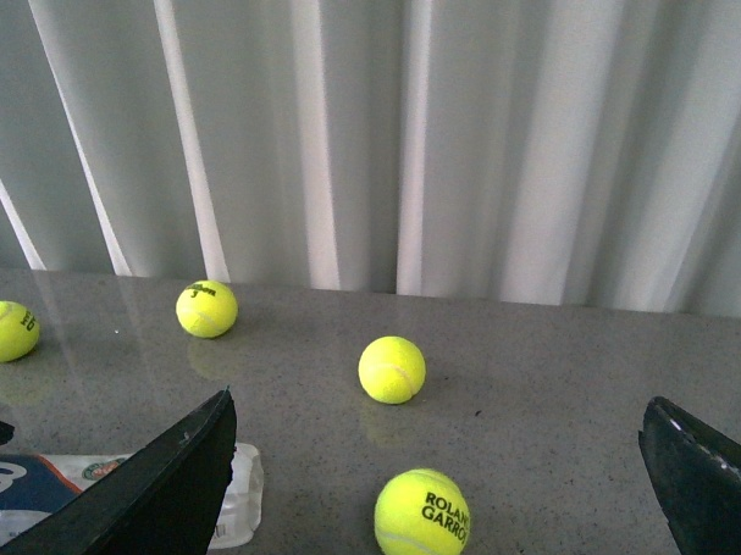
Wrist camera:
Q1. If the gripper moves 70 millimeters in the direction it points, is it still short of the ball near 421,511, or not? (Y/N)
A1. Y

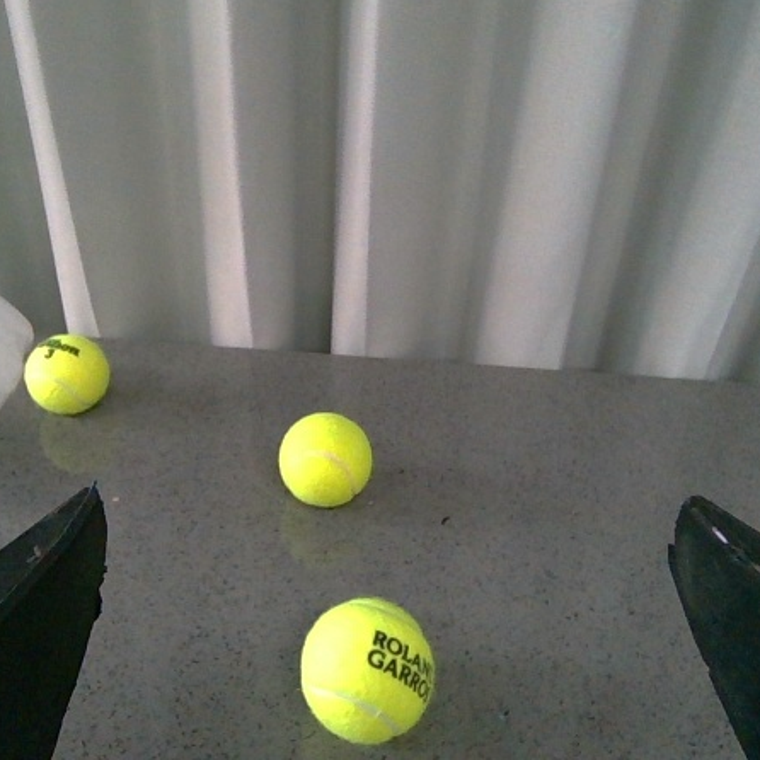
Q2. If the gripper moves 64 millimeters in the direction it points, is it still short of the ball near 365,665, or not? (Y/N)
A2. Y

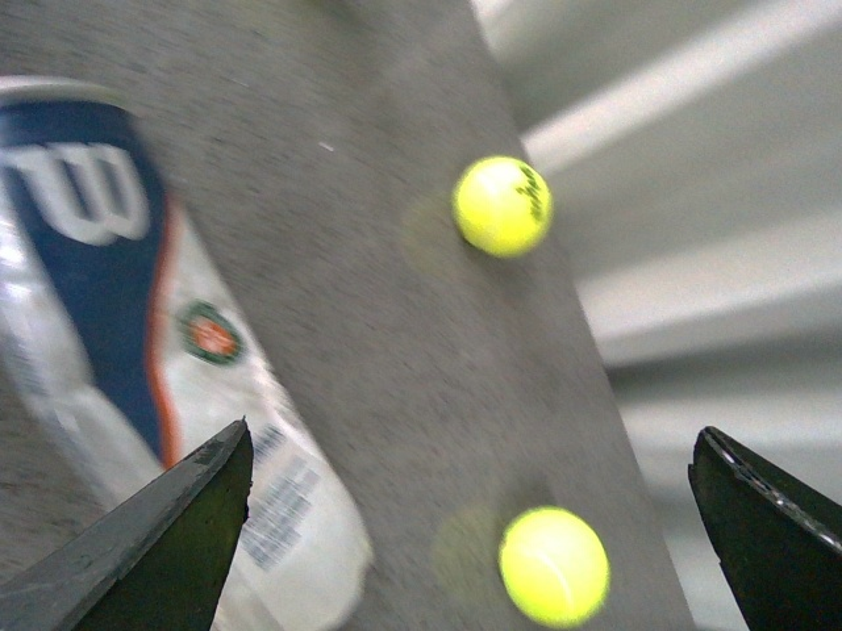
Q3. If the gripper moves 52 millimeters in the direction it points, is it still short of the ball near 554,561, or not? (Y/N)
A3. Y

